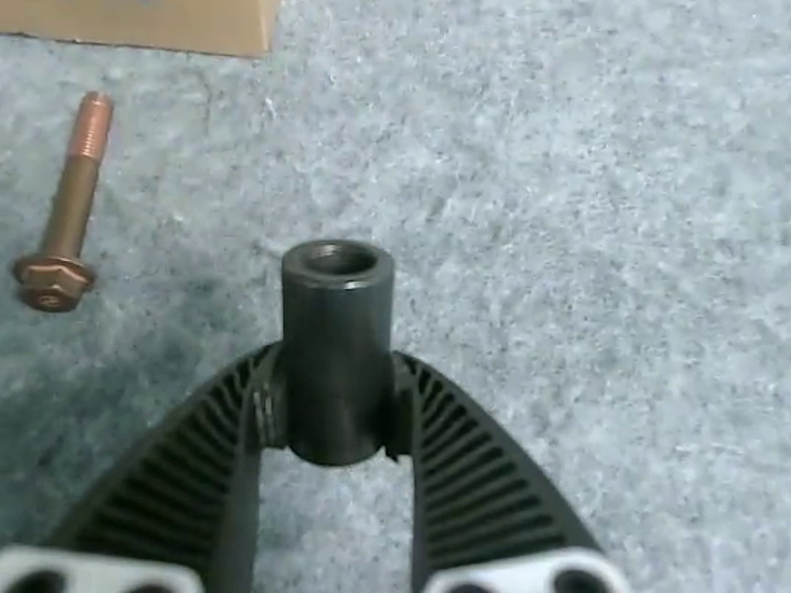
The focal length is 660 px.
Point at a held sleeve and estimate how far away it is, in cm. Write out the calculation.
Location: (335, 326)
Endpoints: (338, 239), (338, 465)
Size in pixels = 465 - 239 = 226 px
True size ≈ 4.0 cm
Depth = focal length × true size / size in pixels = 660 × 4.0 / 226 = 11.7 cm
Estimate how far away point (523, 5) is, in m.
0.25
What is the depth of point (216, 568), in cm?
7.8
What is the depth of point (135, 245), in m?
0.19
